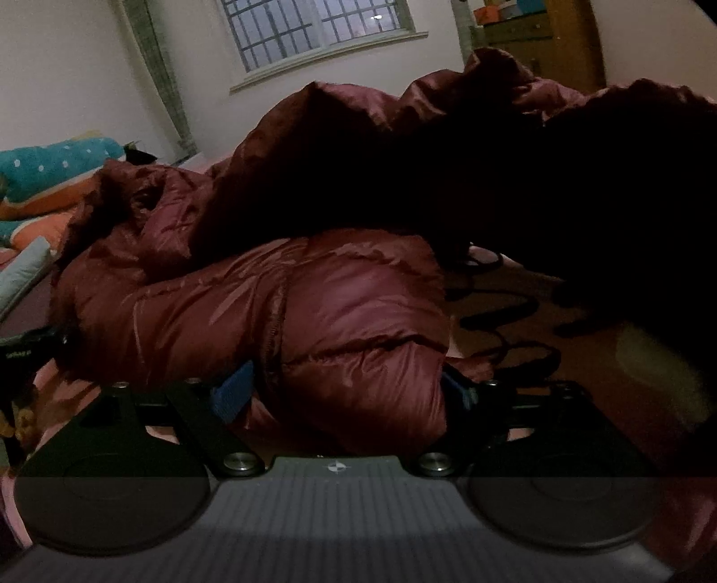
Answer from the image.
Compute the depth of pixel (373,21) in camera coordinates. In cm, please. 177cm
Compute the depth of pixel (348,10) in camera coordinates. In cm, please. 173cm
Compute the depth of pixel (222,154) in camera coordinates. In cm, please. 225cm
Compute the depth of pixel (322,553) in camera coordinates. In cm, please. 4cm
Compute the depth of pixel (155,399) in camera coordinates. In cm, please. 8cm
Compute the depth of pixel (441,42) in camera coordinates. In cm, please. 172cm
